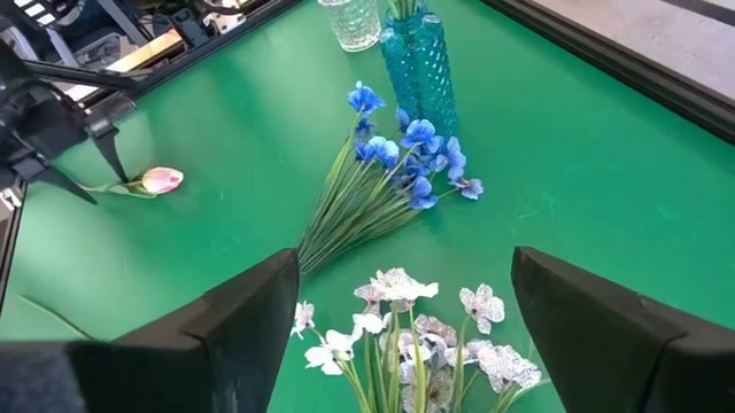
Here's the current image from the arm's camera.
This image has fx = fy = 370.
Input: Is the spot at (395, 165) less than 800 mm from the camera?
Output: Yes.
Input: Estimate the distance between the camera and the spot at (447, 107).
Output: Approximately 352 mm.
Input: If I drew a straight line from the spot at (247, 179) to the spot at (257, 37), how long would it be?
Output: Approximately 316 mm.
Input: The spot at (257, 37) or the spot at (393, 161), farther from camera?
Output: The spot at (257, 37).
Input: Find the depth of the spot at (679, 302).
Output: Approximately 252 mm.
